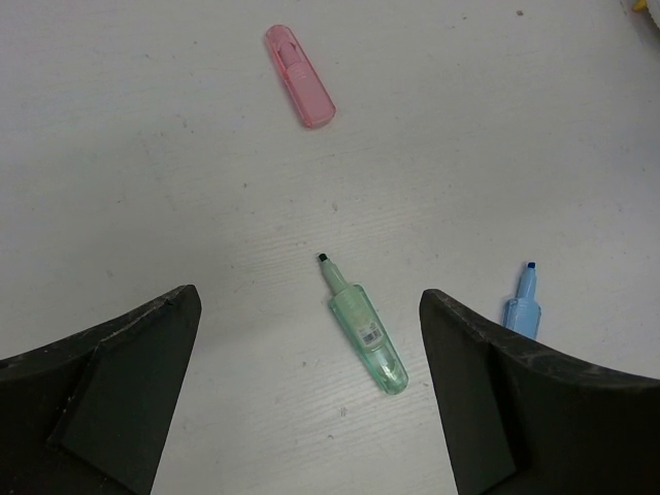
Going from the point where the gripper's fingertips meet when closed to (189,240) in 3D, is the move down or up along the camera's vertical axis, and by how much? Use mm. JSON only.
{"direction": "up", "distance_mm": 24}

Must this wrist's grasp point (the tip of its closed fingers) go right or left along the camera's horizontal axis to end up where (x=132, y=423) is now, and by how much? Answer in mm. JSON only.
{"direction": "left", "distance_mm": 42}

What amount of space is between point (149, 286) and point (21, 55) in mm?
190

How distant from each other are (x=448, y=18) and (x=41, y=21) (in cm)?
32.1

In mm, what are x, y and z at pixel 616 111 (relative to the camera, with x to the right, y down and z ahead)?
(269, -128, 367)

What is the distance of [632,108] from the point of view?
0.370 m

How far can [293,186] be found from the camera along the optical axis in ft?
1.009

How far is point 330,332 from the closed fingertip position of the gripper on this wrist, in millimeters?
156

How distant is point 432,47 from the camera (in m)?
0.343

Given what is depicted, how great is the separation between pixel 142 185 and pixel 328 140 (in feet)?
0.466

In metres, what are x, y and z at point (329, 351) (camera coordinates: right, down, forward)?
(0.005, 0.073, 0.297)

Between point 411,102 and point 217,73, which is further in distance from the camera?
point 411,102

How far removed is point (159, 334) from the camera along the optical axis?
4.60 inches

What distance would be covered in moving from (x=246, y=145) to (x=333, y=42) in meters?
0.114

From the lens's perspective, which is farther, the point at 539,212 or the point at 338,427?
the point at 539,212

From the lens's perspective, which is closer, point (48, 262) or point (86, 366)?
point (86, 366)

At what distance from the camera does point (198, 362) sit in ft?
0.922

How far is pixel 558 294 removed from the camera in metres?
0.334

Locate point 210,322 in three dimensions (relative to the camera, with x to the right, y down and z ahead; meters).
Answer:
(-0.079, 0.050, 0.286)

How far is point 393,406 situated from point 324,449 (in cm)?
5.9

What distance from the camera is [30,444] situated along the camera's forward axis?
66 mm

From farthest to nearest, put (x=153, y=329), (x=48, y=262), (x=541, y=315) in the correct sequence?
1. (x=541, y=315)
2. (x=48, y=262)
3. (x=153, y=329)

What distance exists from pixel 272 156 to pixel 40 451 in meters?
0.262

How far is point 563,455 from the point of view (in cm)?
6.3

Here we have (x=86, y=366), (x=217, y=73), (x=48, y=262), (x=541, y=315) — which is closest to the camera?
(x=86, y=366)

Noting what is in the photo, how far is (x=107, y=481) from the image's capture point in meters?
0.090

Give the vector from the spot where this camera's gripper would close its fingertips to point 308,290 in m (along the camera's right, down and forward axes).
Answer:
(-0.005, 0.012, 0.151)
